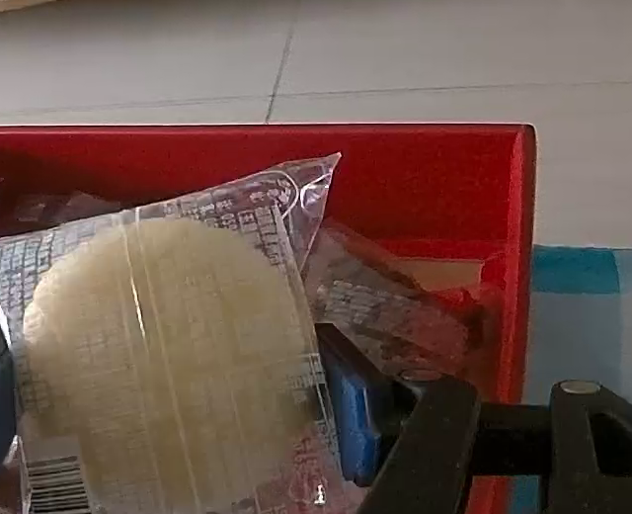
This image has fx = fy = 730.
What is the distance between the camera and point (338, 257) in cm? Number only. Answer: 28.5
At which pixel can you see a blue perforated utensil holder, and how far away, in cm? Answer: blue perforated utensil holder not found
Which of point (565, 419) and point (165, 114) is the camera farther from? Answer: point (165, 114)
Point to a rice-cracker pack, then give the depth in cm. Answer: (160, 359), 12.2 cm
